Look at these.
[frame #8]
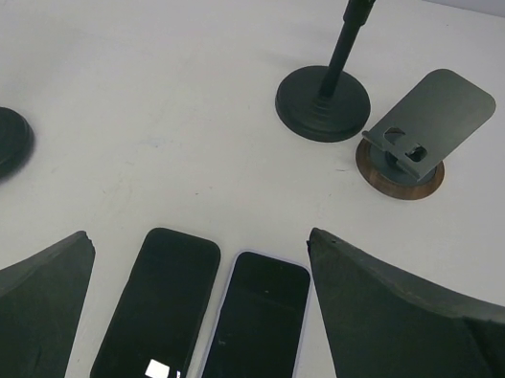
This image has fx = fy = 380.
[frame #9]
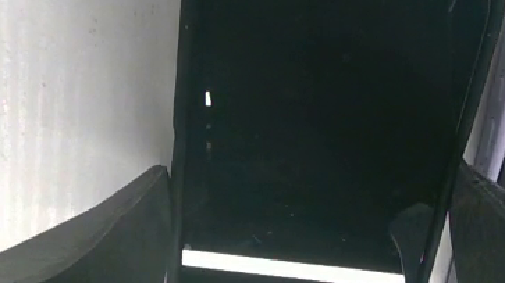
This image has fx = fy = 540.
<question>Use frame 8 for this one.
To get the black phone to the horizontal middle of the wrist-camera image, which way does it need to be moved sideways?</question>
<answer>Right</answer>
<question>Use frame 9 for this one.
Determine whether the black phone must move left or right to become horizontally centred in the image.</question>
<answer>Left</answer>
